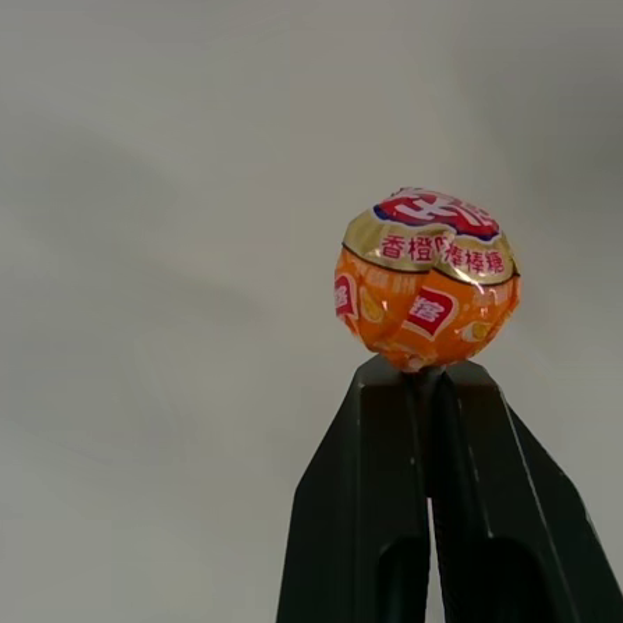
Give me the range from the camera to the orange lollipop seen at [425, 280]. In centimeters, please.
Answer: It's roughly 8 centimeters from the lens.
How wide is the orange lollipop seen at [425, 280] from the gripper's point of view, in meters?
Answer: About 0.03 meters.
